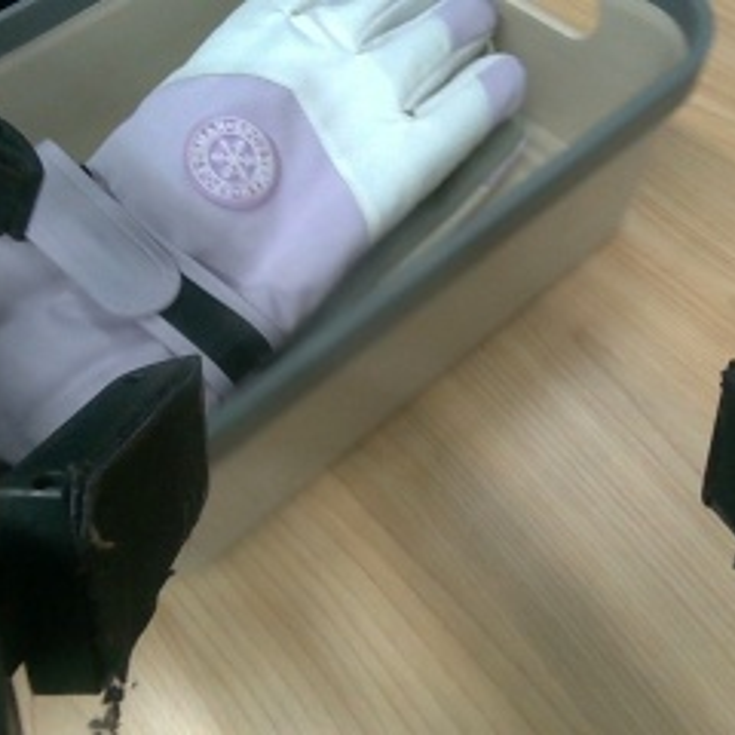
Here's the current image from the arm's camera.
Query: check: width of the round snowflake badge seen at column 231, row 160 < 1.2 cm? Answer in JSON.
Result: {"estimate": false}
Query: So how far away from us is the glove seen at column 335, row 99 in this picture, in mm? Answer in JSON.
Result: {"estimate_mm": 226}
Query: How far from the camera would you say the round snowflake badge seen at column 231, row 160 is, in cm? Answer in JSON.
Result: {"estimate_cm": 21.1}
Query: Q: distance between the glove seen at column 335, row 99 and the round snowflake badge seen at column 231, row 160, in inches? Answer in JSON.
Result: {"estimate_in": 1.7}
